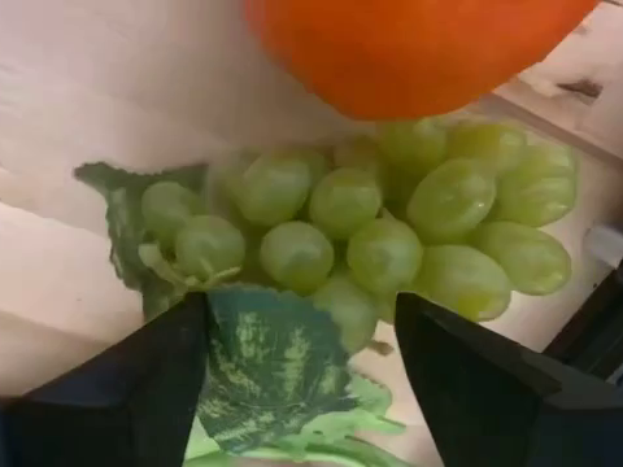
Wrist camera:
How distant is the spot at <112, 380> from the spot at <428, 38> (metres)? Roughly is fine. Close to 0.07 metres.
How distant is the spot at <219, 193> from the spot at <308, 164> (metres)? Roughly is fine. Close to 0.03 metres.
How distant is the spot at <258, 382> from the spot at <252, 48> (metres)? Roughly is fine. Close to 0.09 metres.
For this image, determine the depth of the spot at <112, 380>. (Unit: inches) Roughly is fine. 2 inches from the camera.
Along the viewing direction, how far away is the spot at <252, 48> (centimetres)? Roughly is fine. I'd say 12 centimetres.
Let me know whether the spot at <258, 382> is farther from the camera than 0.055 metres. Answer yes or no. Yes
